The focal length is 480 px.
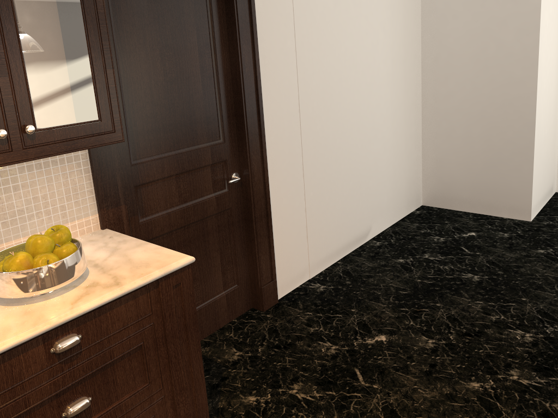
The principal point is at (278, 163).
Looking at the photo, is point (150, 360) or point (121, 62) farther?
point (121, 62)

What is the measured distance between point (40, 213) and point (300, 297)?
187cm

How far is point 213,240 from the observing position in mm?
2909

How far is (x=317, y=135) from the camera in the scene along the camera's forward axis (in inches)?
137

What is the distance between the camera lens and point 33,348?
1426mm

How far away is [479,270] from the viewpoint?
11.5ft

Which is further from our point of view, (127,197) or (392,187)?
(392,187)

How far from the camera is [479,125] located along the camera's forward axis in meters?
4.48

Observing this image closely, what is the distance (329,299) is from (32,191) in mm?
2030

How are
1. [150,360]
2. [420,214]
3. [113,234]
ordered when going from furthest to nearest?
[420,214]
[113,234]
[150,360]

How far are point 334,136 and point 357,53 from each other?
2.34 ft

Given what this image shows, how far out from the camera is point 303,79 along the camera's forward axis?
10.8 feet

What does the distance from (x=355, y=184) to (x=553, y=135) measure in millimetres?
2330

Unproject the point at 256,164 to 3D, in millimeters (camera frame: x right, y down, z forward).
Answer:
(-141, 3, 2993)

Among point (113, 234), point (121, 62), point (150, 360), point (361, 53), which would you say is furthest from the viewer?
point (361, 53)

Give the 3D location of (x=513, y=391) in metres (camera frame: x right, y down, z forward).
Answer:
(1.11, 1.08, 2.29)

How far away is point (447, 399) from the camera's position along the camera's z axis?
89.2 inches

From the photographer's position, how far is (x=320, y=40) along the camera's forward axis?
3.40 meters

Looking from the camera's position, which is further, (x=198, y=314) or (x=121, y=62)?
(x=198, y=314)

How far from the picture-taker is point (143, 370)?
1750 mm

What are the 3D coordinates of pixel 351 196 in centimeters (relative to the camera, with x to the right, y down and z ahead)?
(59, 27, 392)

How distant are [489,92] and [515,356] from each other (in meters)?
2.56

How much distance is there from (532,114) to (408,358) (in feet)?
8.66
